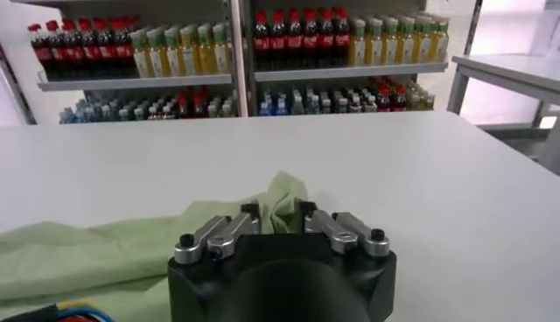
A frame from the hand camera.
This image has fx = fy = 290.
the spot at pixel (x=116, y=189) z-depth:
0.37 metres
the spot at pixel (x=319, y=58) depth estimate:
1.32 metres
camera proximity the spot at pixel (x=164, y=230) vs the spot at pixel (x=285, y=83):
the spot at pixel (x=164, y=230)
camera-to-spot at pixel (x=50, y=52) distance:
1.28 metres
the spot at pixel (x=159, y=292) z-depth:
0.23 metres
